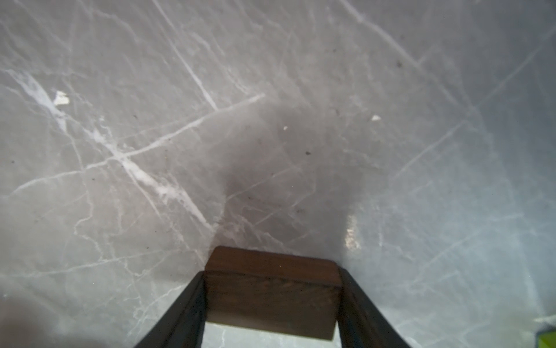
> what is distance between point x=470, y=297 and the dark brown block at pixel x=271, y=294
Around 9.6 cm
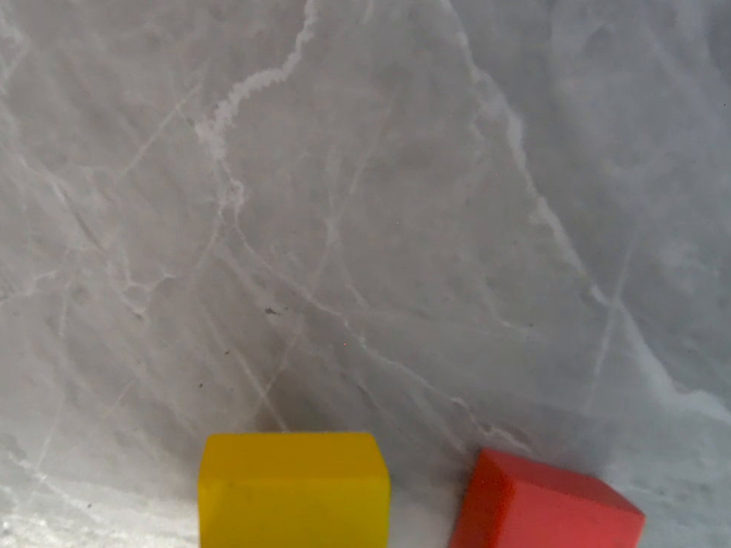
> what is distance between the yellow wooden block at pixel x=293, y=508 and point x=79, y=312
Around 5.9 cm
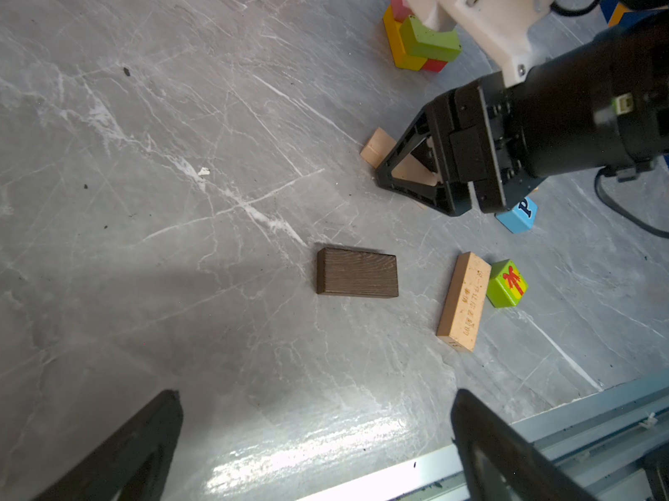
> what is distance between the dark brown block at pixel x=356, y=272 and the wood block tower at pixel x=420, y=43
Around 22.3 cm
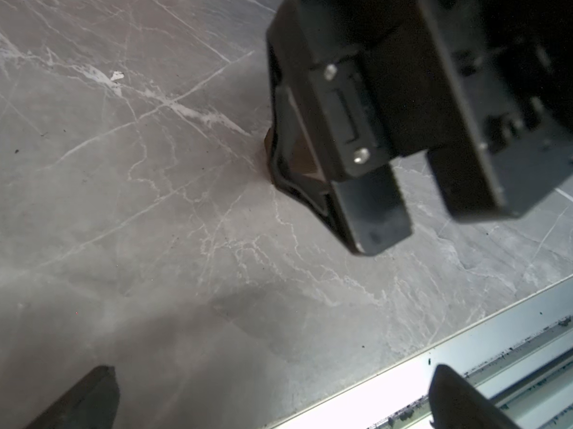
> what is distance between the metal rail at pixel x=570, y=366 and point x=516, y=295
Around 5.8 cm
